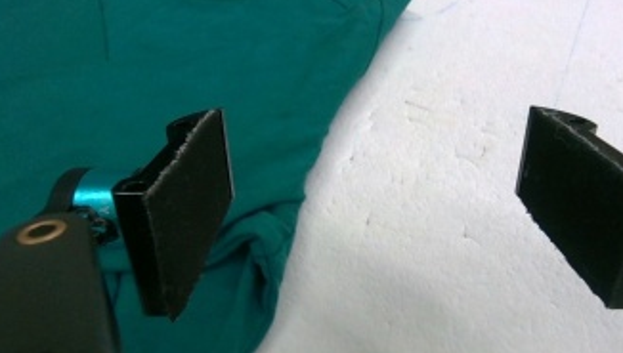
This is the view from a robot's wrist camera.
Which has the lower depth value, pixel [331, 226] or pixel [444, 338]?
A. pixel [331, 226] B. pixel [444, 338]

B.

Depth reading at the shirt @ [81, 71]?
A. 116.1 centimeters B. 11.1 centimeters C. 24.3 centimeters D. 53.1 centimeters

C.

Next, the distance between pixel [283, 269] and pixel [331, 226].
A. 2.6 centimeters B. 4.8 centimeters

A.

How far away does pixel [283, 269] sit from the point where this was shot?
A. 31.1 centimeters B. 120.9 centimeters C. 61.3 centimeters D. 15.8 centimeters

D.

